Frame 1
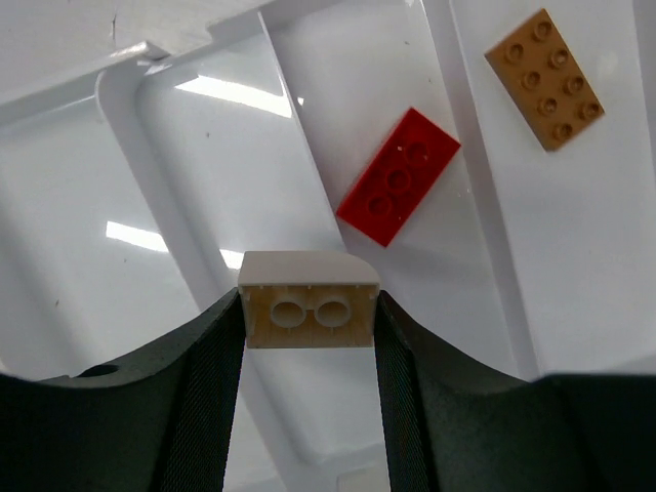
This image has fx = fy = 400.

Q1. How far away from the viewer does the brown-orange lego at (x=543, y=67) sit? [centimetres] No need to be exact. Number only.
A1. 20

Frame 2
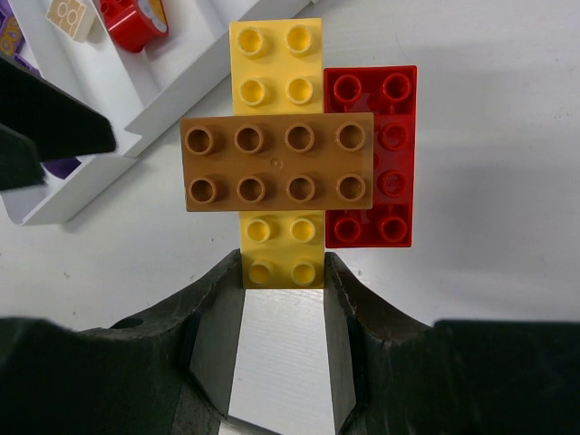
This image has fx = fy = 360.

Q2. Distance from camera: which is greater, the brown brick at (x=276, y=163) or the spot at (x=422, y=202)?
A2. spot at (x=422, y=202)

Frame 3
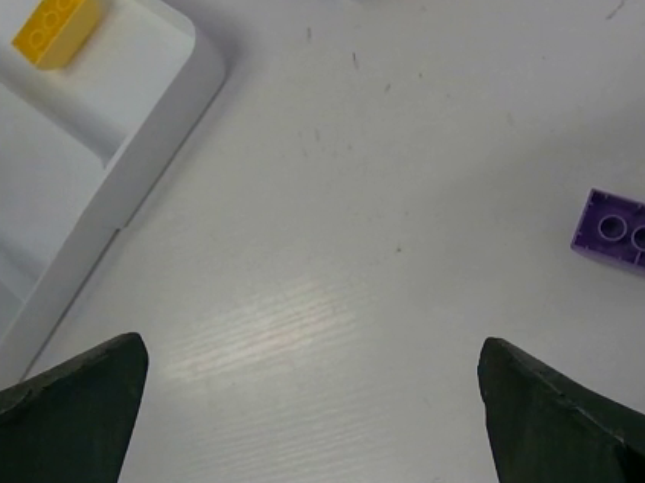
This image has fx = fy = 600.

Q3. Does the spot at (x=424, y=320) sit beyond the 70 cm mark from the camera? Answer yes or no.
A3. No

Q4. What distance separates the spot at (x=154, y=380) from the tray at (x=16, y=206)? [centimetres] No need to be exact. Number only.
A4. 16

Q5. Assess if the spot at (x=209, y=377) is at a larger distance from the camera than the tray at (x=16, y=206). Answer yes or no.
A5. No

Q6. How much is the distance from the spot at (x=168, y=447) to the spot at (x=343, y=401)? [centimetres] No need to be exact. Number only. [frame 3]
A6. 12

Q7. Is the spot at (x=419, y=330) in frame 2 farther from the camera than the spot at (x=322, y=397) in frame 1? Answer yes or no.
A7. No

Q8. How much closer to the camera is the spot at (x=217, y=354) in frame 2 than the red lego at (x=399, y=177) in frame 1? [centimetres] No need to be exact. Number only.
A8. 11

